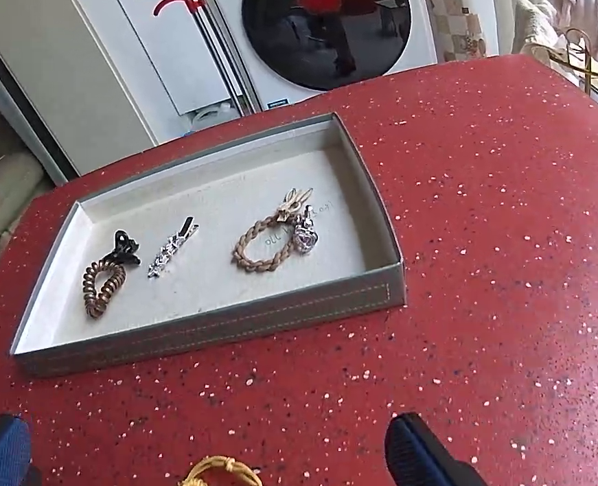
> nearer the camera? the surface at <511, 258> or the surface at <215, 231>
surface at <511, 258>
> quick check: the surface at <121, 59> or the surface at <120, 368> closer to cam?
surface at <120, 368>
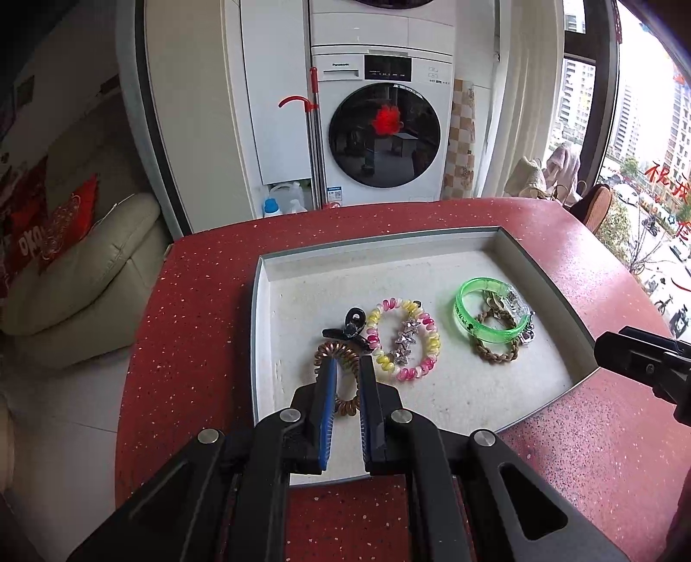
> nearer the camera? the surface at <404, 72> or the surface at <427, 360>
surface at <427, 360>
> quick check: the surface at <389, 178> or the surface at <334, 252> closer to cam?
surface at <334, 252>
